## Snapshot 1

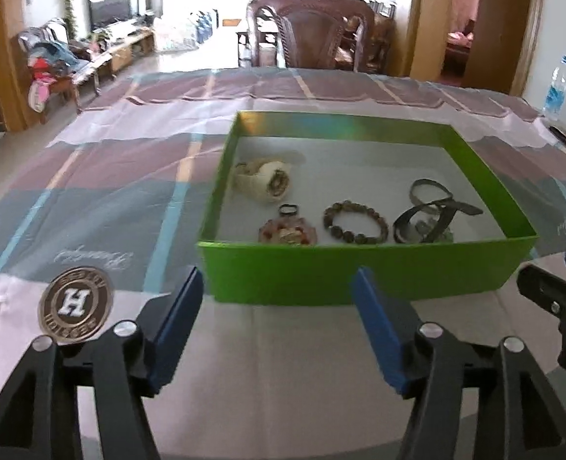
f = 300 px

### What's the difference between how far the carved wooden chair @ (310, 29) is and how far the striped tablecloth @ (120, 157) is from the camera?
About 47.3 cm.

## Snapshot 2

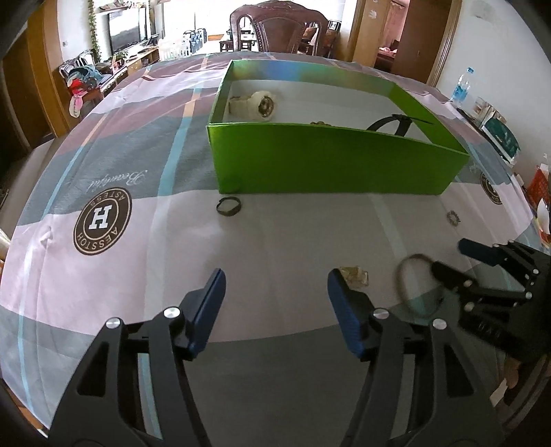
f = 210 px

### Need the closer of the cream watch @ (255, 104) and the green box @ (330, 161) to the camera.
The green box.

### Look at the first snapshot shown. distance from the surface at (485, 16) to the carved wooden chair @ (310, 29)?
About 277.8 cm.

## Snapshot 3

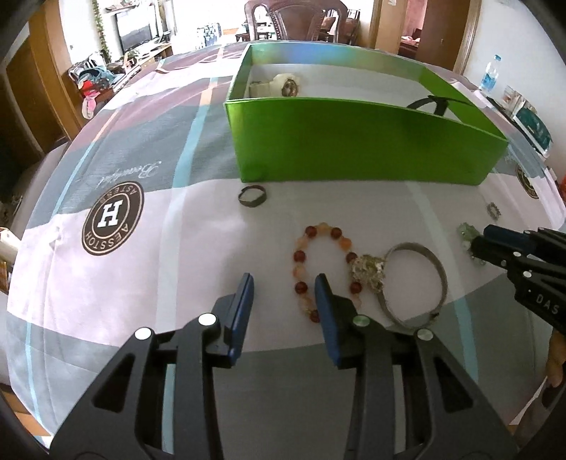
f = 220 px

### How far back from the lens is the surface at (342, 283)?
About 13.0 cm.

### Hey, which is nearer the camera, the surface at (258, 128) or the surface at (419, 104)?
The surface at (258, 128).

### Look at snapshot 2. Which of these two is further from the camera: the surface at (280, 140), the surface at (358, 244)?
The surface at (358, 244).

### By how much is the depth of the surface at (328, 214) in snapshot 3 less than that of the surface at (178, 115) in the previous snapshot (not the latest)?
11.2 cm.

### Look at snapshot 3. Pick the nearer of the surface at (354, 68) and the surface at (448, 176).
The surface at (448, 176).

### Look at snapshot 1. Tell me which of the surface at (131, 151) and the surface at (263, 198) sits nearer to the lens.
The surface at (263, 198).

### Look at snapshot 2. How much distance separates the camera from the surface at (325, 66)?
About 25.5 cm.

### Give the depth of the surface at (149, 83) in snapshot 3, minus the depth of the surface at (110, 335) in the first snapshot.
27.4 cm.

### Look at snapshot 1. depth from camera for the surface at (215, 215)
About 23.2 cm.

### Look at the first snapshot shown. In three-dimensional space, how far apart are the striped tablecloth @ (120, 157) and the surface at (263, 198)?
About 23.6 cm.

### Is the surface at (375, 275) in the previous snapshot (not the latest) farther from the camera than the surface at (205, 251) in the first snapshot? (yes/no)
No.

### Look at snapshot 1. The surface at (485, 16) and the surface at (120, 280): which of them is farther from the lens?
The surface at (485, 16).

